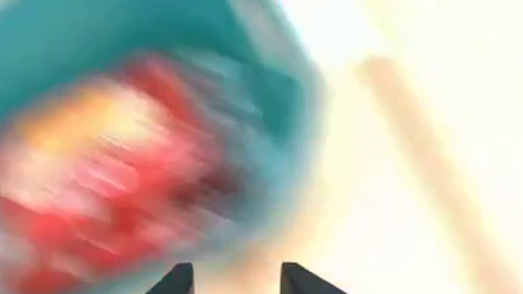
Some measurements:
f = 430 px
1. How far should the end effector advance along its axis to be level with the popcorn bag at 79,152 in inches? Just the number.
7.7
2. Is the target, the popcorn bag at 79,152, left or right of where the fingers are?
left
